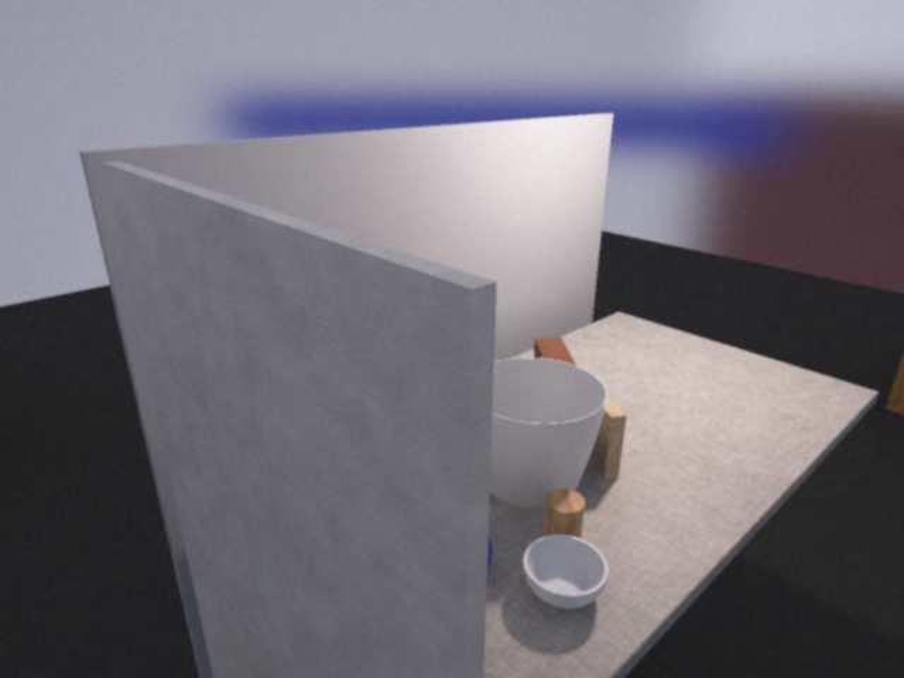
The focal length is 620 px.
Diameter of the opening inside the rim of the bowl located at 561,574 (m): 0.104
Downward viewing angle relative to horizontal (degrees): 24
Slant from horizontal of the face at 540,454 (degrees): 81
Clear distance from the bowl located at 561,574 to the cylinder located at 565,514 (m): 0.013
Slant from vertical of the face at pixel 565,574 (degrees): 89
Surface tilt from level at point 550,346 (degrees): 0
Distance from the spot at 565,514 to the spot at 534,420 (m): 0.276
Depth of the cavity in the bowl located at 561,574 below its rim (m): 0.039
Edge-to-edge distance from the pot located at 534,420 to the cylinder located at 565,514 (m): 0.030
